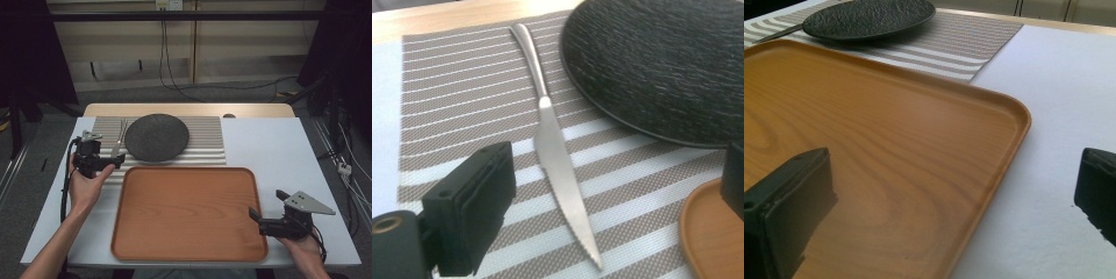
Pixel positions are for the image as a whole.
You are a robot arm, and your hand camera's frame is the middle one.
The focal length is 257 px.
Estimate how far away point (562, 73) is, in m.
0.22
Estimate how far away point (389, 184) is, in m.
0.16
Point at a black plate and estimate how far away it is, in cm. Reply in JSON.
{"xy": [690, 67], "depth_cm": 21.1}
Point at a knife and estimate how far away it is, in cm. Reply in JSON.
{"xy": [553, 149], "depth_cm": 17.7}
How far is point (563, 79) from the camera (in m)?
0.22
